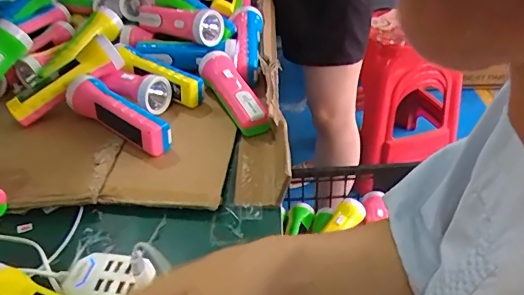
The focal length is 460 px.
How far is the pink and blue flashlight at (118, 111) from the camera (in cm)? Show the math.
Edge pixels: (69, 85), (171, 143)
Actual span ≈ 15.4 cm
Span in pixels = √((171 - 69)² + (143 - 85)²) = 117 px
Distance from the camera = focal length × actual span / span in pixels = 460 × 15.4 / 117 = 60.5 cm
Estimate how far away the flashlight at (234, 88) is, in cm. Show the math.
Edge pixels: (206, 54), (263, 133)
Actual span ≈ 13.8 cm
Span in pixels = √((263 - 206)² + (133 - 54)²) = 97 px
Distance from the camera = focal length × actual span / span in pixels = 460 × 13.8 / 97 = 65.4 cm
